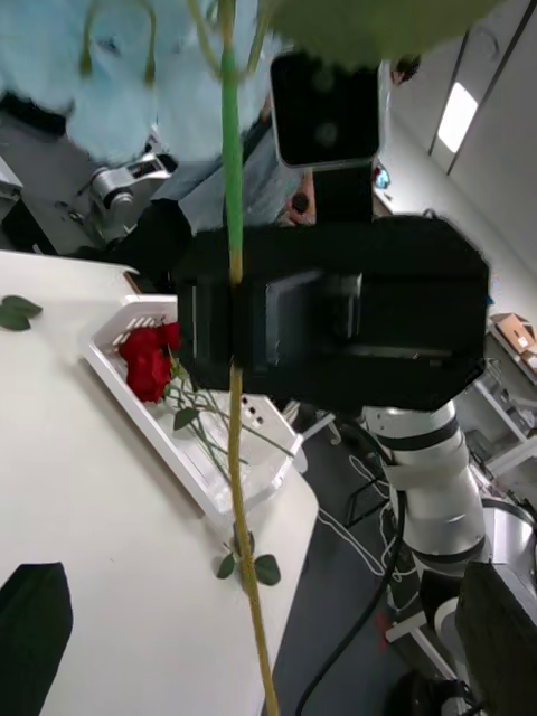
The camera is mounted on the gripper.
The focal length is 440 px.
How far does point (x=107, y=608) lie from the point of view of this shot? Roughly is fine. Answer: 0.4 metres
Determine whether point (x=368, y=514) or point (x=92, y=293) is closer to the camera. Answer: point (x=92, y=293)
Tell me which of point (x=507, y=195) and point (x=502, y=78) sits nearer to the lens. Answer: point (x=502, y=78)
